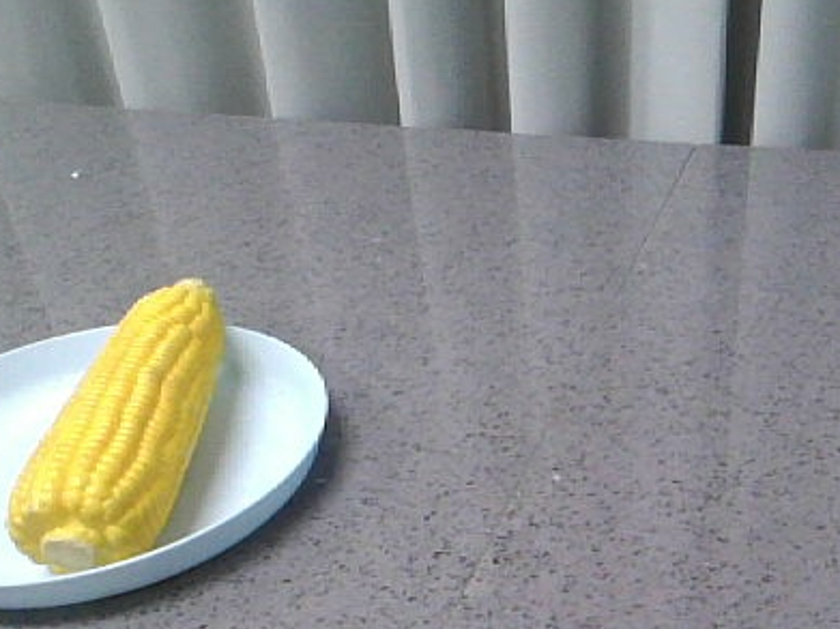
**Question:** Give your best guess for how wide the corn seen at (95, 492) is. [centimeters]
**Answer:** I'd say 5.1 centimeters.

